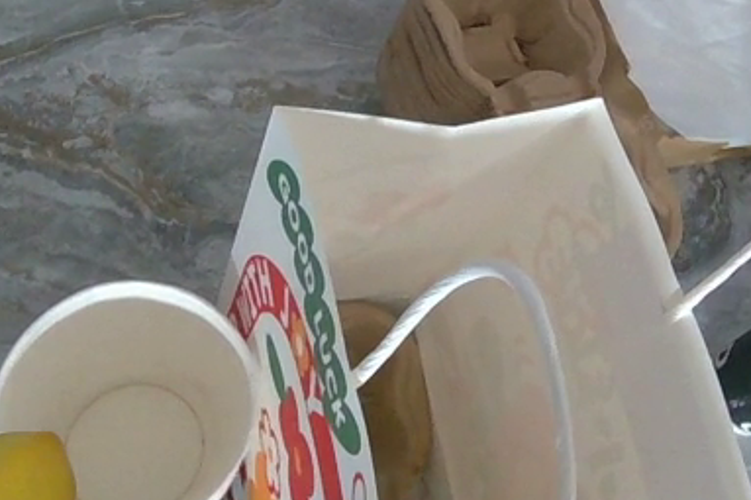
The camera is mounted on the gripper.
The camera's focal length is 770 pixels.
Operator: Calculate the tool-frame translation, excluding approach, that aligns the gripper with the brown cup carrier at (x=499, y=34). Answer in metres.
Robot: 0.030 metres to the right, then 0.054 metres down
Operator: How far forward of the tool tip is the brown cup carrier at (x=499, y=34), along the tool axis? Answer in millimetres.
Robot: 410 millimetres
